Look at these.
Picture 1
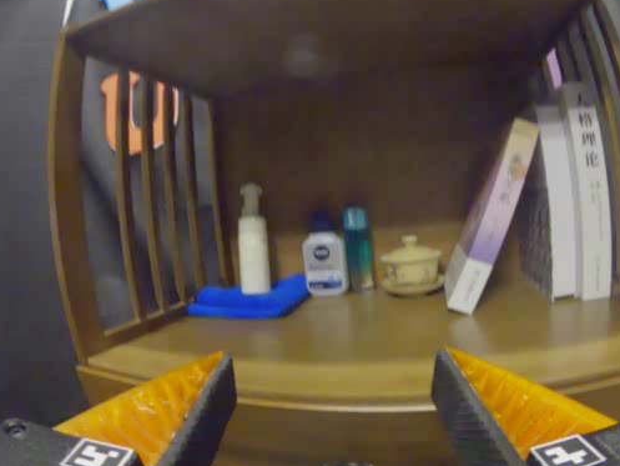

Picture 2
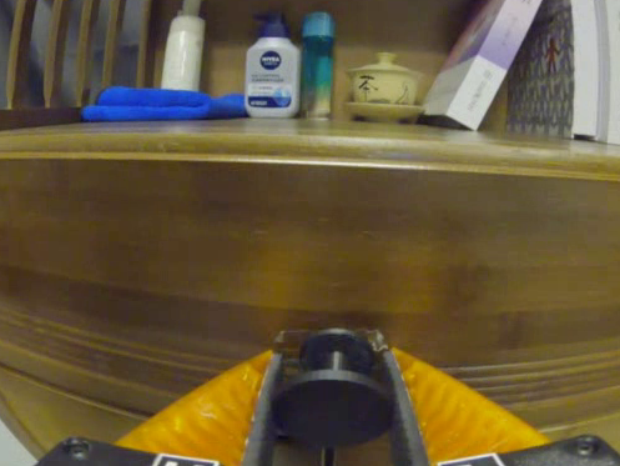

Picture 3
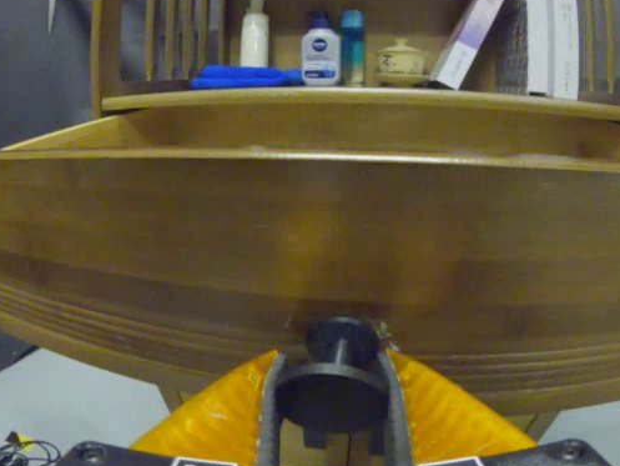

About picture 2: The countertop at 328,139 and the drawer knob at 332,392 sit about 88 mm from each other.
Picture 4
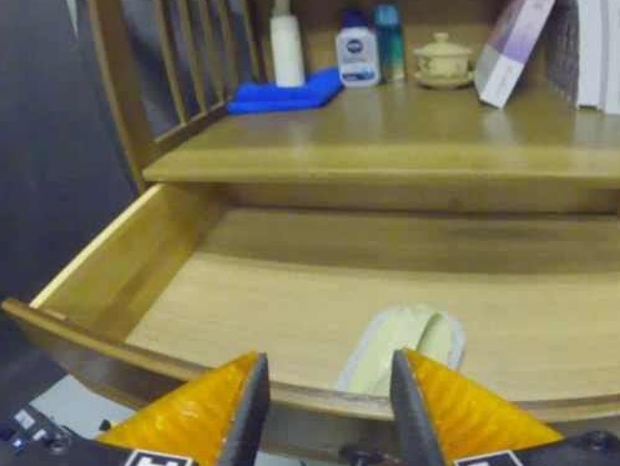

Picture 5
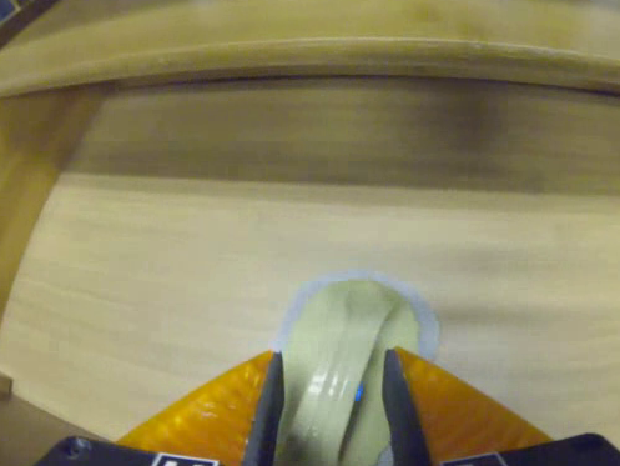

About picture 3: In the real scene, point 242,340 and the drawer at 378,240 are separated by 70 mm, point to point.
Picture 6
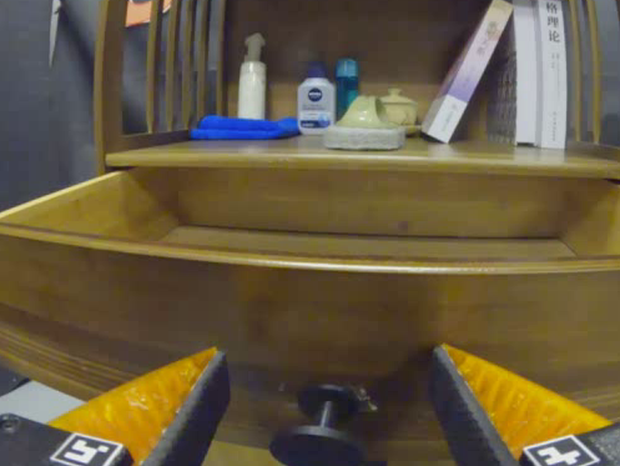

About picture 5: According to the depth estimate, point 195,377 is 197 mm from the camera.
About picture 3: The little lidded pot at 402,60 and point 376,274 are 496 mm apart.
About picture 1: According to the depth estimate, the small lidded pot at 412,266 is 497 mm from the camera.
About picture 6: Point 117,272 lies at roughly 154 mm from the camera.
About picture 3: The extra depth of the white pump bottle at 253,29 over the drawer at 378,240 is 437 mm.
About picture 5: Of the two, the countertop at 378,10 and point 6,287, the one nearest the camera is the countertop at 378,10.
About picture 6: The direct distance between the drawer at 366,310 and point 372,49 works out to 601 mm.
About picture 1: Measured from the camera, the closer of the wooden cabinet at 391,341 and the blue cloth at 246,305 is the wooden cabinet.
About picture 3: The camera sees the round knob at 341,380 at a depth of 102 mm.
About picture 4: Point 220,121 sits 494 mm from the camera.
